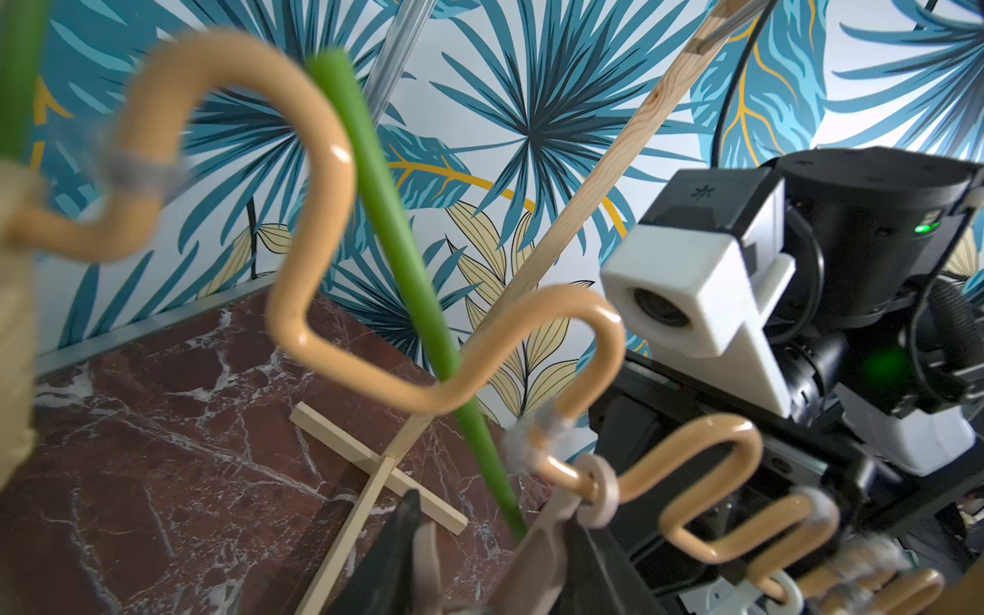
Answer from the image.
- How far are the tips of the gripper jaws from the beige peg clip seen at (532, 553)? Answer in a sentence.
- Right now, the beige peg clip seen at (532, 553) is 0.6 inches from the gripper tips.
